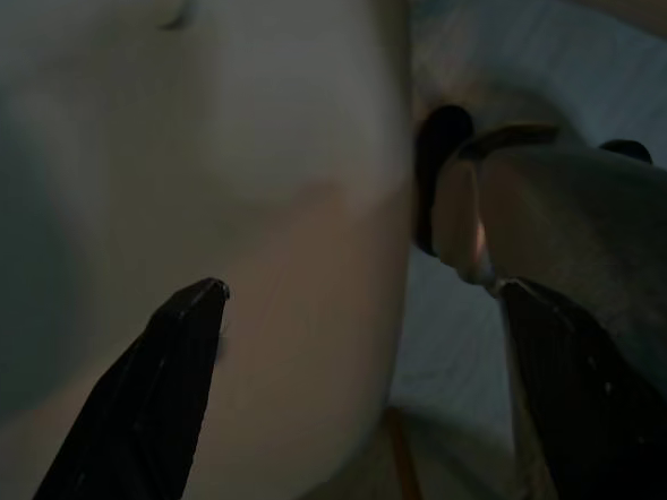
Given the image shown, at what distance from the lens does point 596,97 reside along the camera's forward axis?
0.565m

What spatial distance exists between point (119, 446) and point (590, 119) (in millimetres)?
644

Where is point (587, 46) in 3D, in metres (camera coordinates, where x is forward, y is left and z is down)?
(0.552, -0.306, -0.245)

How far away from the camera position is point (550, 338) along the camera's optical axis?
0.291ft

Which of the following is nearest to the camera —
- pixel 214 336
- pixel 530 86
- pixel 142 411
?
pixel 142 411

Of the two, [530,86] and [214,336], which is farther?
[530,86]

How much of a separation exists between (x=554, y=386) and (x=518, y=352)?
0.019 m

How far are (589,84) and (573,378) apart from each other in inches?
23.57

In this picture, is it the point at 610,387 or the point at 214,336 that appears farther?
the point at 214,336

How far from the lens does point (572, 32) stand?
0.548 m

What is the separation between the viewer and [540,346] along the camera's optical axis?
92 mm

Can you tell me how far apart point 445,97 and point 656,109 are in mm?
261

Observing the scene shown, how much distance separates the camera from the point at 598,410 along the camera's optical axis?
0.244 ft

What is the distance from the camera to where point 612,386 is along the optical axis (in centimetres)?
7.5

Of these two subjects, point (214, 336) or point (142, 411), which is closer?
point (142, 411)

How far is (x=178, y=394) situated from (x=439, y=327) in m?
0.617

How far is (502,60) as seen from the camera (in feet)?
1.826

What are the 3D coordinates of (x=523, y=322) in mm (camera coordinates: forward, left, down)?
(101, -41, 16)

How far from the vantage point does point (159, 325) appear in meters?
0.083

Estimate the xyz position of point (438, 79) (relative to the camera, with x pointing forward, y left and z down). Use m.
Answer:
(0.564, -0.129, -0.209)

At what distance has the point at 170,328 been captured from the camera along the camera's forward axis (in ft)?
0.270

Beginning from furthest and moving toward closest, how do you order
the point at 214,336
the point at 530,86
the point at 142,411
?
the point at 530,86, the point at 214,336, the point at 142,411

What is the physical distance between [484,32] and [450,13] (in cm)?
4.7
